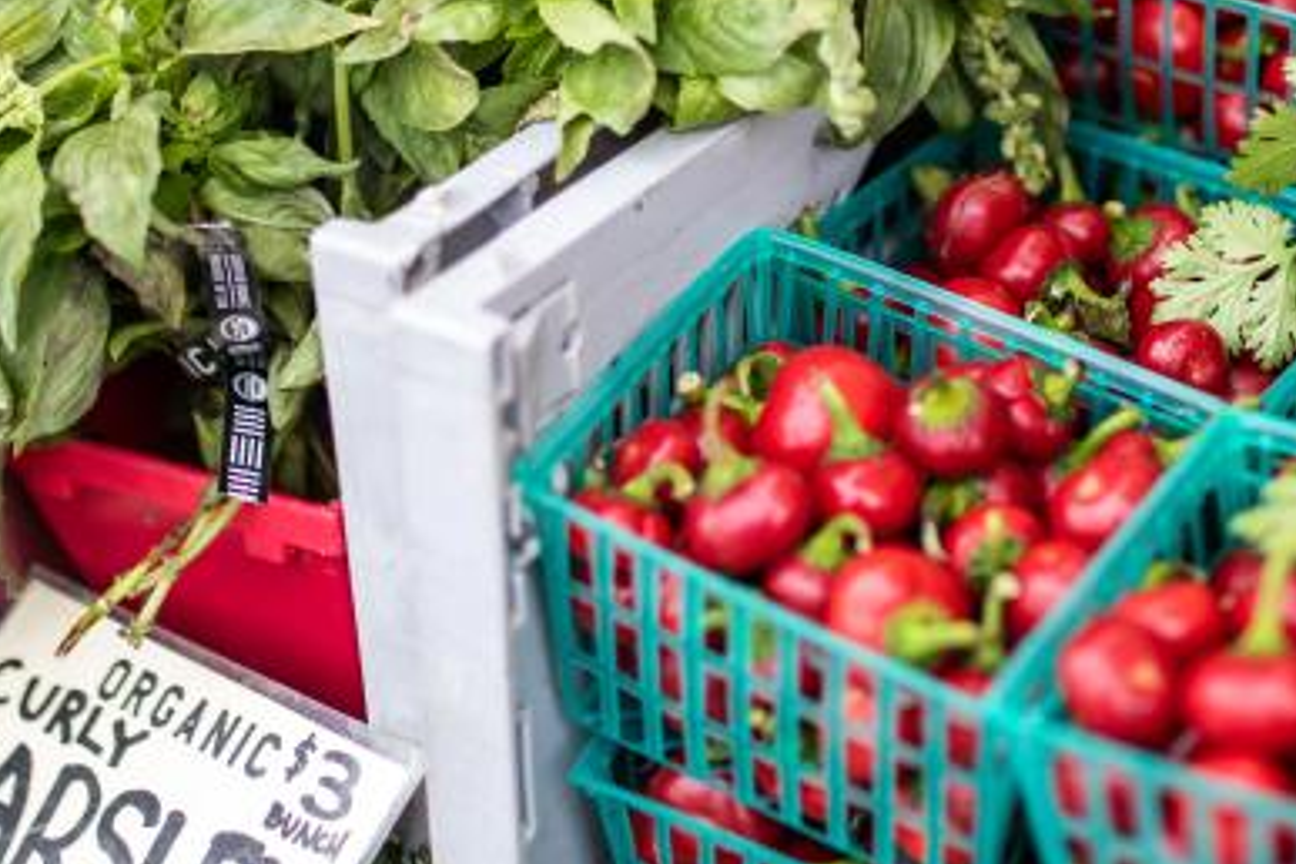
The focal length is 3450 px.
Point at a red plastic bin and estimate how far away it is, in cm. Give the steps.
Location: (232, 577)
Endpoints: (61, 440), (366, 671)
Apparent size = sqrt((366 - 61)^2 + (671 - 440)^2) = 383 px
Physical size ≈ 7.7 cm
Distance = focal length * physical size / apparent size = 3450 * 7.7 / 383 = 69.4 cm
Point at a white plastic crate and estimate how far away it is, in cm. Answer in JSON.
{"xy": [447, 497], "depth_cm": 62.0}
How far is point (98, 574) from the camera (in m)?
0.722
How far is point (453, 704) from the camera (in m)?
0.637
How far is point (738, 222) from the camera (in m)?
0.677
